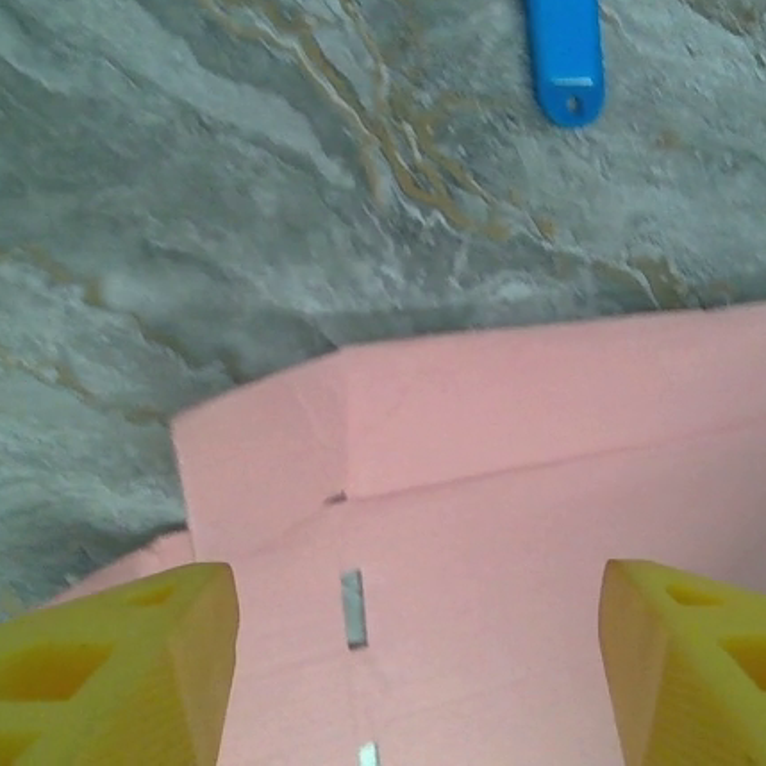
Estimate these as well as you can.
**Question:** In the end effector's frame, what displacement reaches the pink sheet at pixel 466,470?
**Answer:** right by 1.3 cm, down by 3.8 cm and forward by 8.2 cm

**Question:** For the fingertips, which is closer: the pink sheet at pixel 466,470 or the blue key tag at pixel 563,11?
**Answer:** pink sheet

